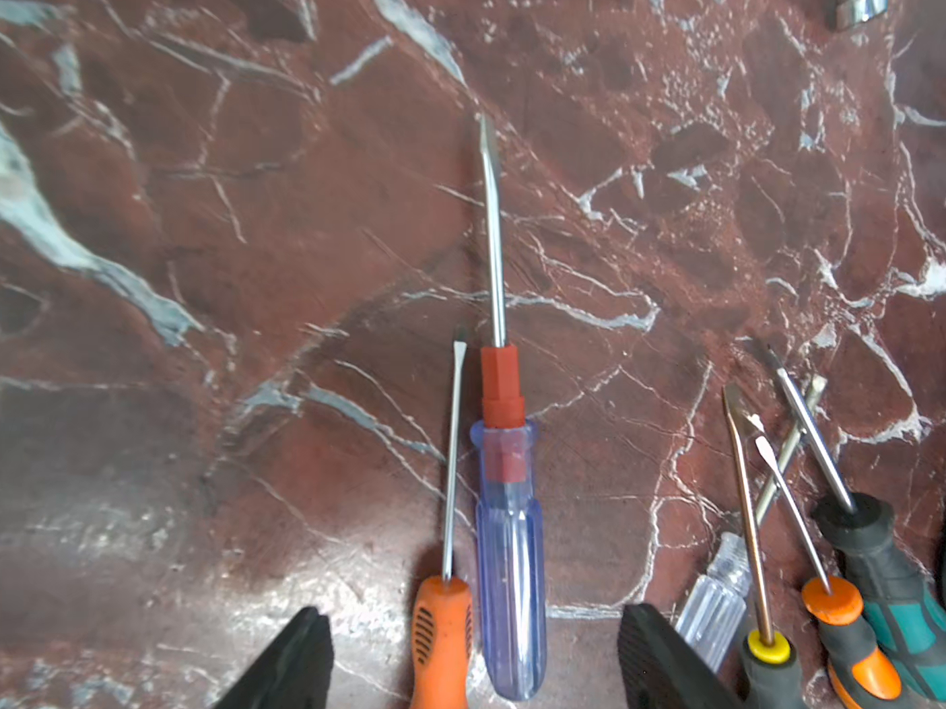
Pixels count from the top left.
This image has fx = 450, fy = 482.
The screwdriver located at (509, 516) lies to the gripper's right.
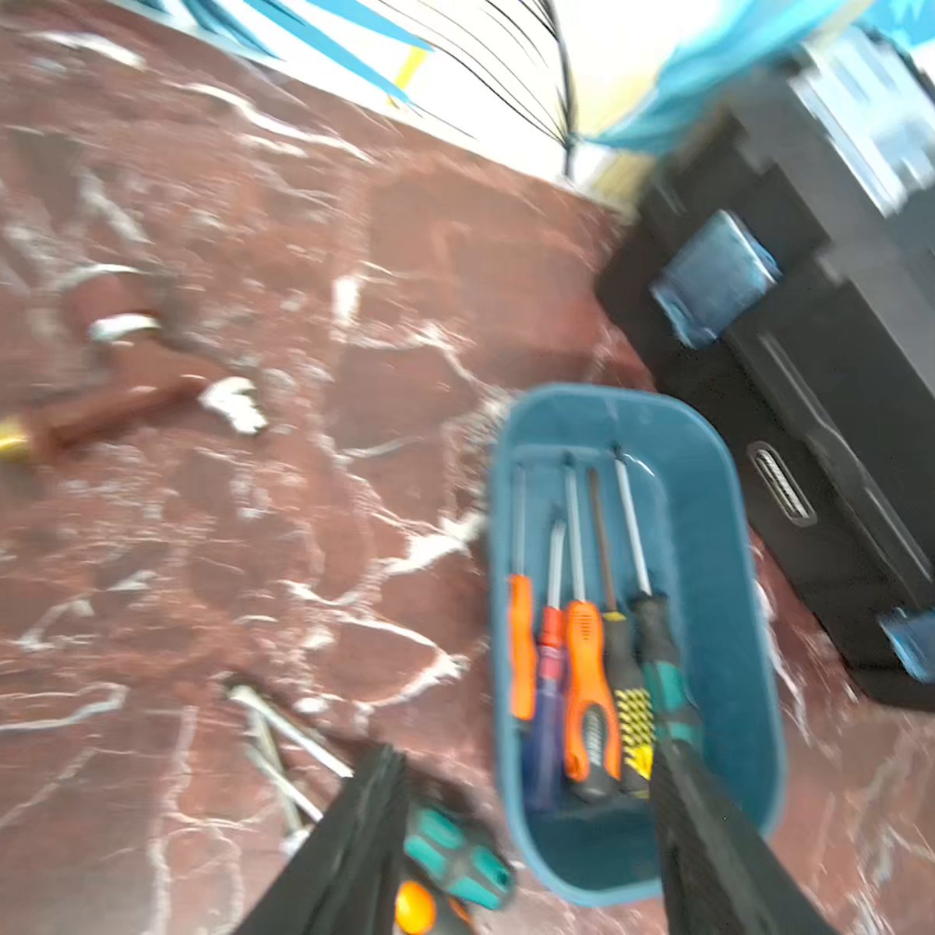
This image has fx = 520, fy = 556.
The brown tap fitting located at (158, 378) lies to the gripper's left.
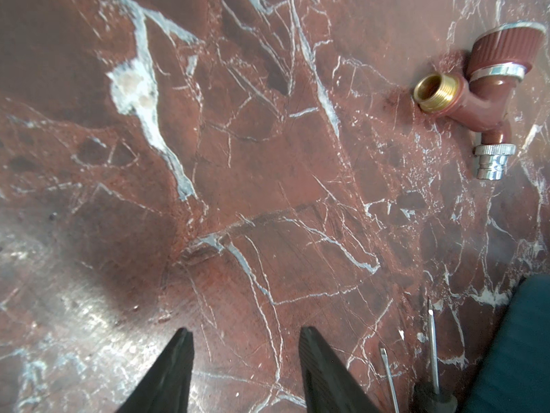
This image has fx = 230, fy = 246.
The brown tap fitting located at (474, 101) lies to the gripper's right.
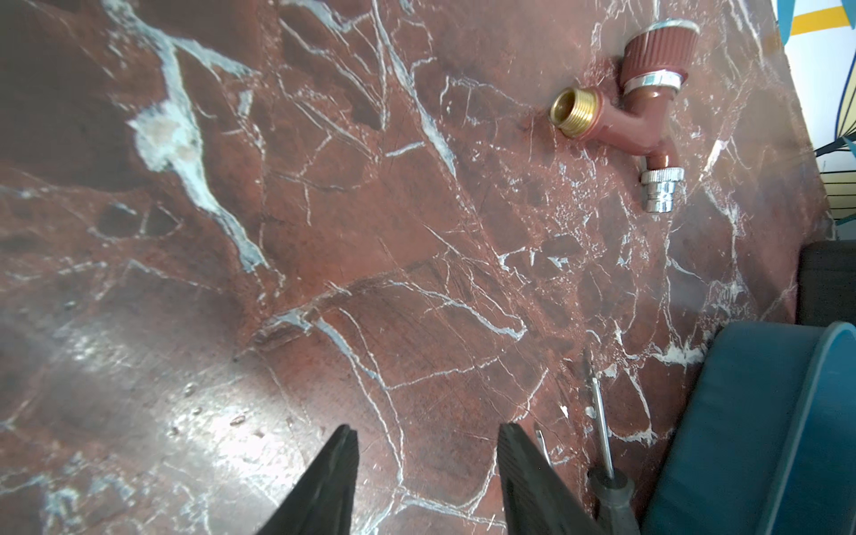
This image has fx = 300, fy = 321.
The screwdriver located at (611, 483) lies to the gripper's right.
